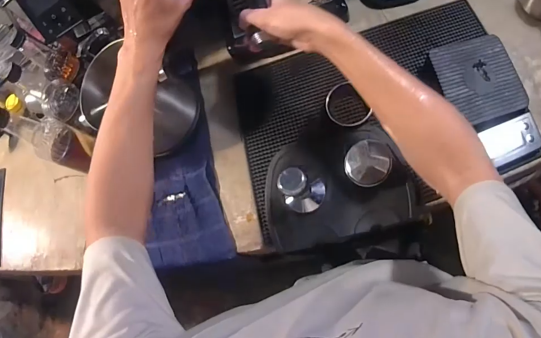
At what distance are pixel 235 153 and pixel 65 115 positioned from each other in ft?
1.04

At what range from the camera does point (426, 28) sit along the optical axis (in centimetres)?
48.5

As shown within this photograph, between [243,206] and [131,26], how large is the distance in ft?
1.01

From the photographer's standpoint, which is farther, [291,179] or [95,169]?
[291,179]

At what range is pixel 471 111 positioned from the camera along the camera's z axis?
0.41m

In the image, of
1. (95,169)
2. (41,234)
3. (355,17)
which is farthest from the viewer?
(41,234)

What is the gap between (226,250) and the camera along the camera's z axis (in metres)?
0.51

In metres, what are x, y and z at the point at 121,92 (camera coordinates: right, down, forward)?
(-0.171, -0.084, 0.358)

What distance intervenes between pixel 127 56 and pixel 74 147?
9.29 inches

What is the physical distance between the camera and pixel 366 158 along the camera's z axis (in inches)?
17.20

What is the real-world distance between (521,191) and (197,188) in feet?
3.91

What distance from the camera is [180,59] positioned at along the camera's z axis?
0.63 metres

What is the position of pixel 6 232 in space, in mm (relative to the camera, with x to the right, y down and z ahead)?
(-713, 205, 726)

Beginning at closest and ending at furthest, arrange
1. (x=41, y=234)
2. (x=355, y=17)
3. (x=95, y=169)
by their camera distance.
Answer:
(x=95, y=169)
(x=355, y=17)
(x=41, y=234)

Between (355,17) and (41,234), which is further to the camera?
(41,234)

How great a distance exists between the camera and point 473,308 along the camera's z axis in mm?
209

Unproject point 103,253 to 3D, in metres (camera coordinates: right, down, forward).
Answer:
(-0.160, 0.087, 0.301)

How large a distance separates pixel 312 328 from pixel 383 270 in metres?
0.18

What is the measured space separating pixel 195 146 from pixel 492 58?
1.642 ft

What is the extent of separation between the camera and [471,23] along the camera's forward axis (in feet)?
1.51

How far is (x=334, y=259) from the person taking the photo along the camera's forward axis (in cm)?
128.8

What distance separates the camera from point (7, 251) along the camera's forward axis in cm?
71.5

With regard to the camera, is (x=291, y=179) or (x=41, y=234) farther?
(x=41, y=234)
